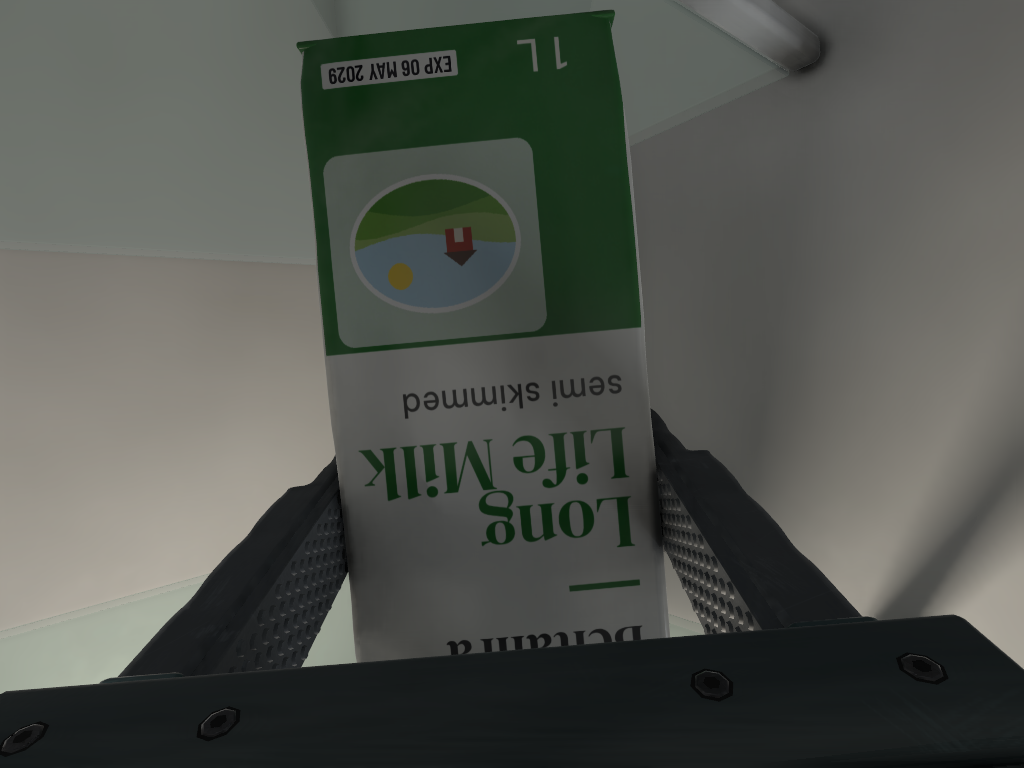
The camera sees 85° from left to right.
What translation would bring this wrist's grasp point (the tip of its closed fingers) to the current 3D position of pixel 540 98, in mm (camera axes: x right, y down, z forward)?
(11, -99, -60)

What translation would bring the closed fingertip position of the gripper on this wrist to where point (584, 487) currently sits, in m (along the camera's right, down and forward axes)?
(0.023, 0.003, -0.057)

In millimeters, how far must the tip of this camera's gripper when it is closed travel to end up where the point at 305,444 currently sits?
312

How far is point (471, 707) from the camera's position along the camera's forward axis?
6.6 cm

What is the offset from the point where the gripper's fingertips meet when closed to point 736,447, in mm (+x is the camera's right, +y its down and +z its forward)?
(103, 4, 42)

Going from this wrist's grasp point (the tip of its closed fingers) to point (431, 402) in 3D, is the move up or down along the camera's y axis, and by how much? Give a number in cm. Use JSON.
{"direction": "up", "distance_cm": 1.9}

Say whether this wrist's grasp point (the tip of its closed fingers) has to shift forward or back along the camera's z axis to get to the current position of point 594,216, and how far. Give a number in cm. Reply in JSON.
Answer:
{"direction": "back", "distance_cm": 5.9}

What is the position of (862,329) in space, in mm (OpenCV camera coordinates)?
(129, -20, 207)

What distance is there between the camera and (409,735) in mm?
63

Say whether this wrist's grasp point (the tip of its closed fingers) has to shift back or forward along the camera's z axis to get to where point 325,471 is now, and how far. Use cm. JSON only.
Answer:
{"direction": "back", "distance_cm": 3.6}

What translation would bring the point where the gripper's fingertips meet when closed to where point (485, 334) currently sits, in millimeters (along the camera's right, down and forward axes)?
(-4, -38, -57)

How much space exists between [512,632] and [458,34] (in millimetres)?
160

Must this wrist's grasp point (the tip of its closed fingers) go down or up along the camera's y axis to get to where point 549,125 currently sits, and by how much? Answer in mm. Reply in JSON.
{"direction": "up", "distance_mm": 92}

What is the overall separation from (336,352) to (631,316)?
7.9cm

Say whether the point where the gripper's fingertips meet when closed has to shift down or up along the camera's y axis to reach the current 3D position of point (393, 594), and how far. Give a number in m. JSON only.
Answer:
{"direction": "down", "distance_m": 0.033}

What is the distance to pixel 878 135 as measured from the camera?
198 millimetres

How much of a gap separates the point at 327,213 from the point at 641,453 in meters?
0.106

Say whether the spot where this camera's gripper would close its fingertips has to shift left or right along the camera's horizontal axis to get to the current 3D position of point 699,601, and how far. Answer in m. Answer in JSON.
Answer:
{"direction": "right", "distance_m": 0.045}

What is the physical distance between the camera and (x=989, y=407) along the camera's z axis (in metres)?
0.181

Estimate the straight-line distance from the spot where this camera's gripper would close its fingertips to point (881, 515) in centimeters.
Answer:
14.2
